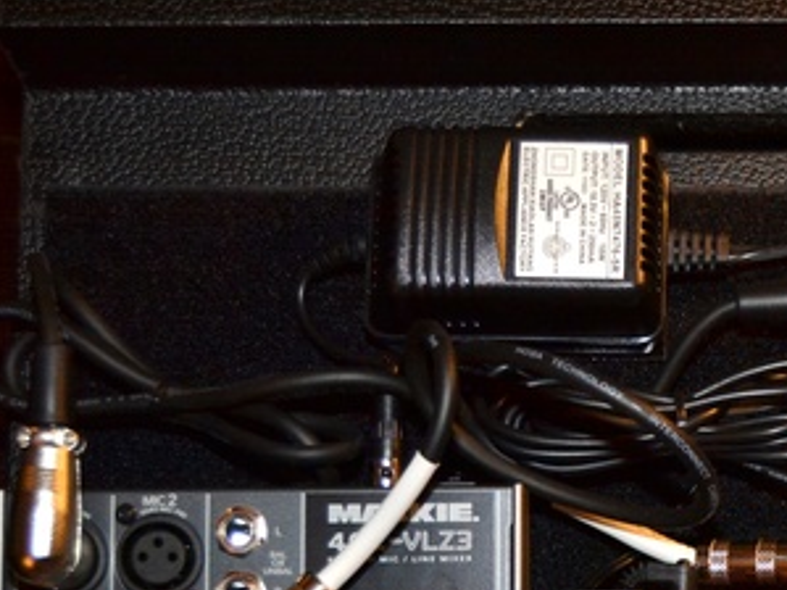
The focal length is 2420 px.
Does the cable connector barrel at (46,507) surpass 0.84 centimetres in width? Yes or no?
Yes
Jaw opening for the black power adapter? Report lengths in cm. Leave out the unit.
7.0
